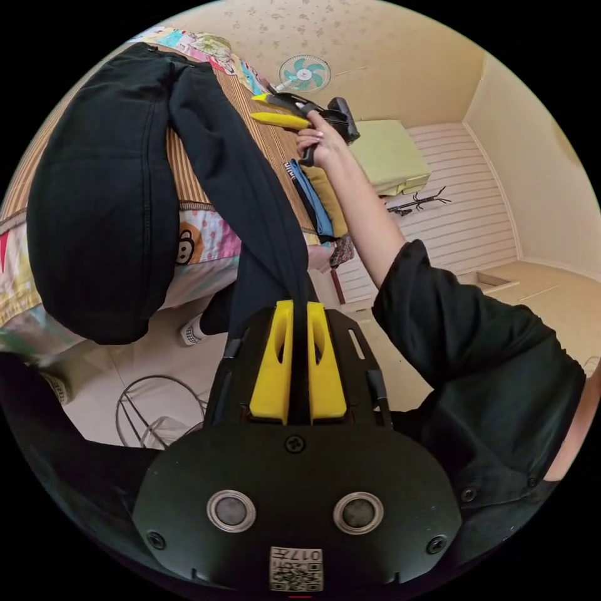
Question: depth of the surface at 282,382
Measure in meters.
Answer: Looks like 0.072 meters.

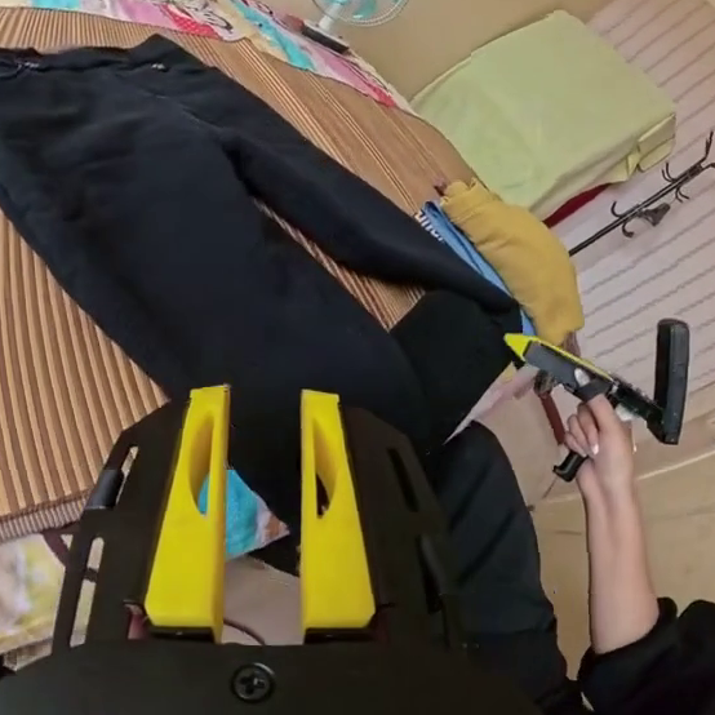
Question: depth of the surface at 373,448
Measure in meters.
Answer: Looks like 0.100 meters.

